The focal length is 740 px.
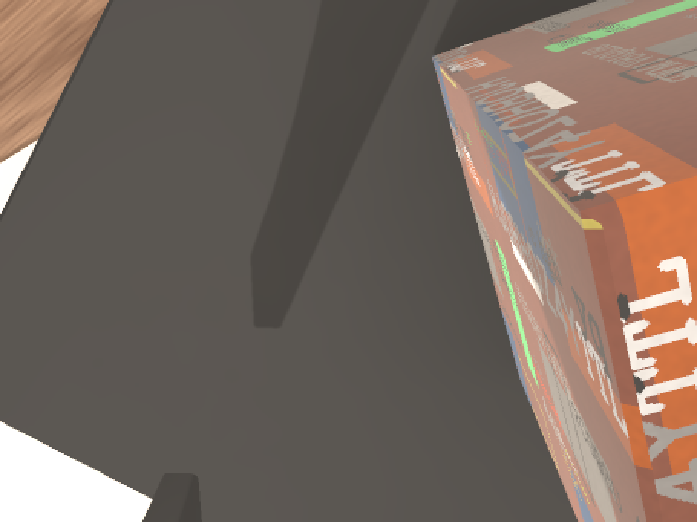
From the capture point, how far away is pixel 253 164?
0.417 feet

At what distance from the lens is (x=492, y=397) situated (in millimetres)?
142

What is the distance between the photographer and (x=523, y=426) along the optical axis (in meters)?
0.145

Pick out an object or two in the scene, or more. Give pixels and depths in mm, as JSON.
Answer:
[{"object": "box", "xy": [334, 234], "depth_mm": 131}]

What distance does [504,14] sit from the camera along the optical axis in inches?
4.65

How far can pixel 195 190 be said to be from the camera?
0.129m

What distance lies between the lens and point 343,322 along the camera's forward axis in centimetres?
13.7

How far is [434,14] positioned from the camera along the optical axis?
0.388 ft

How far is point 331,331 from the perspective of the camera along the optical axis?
13.8cm
